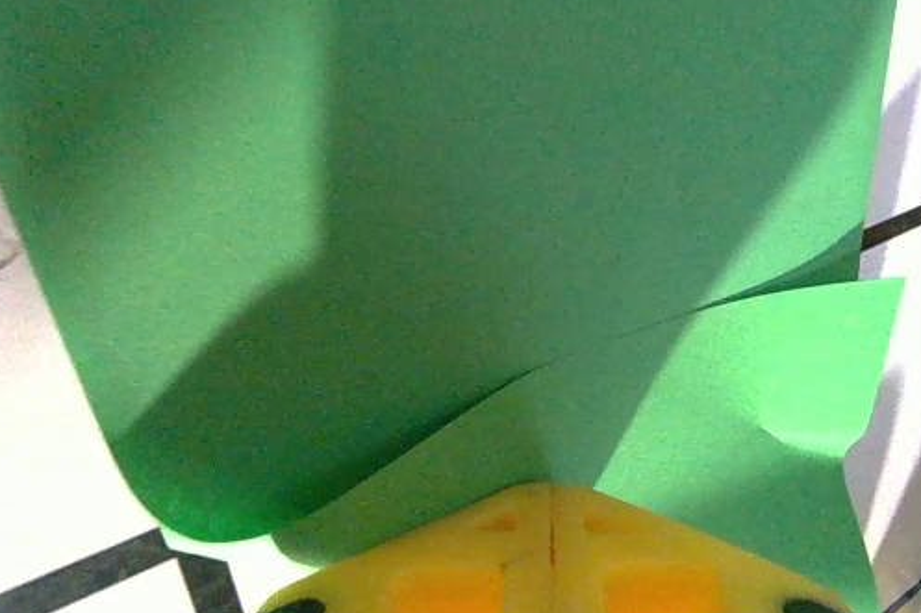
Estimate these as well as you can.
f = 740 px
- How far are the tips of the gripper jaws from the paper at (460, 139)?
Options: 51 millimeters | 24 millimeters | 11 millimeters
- 51 millimeters
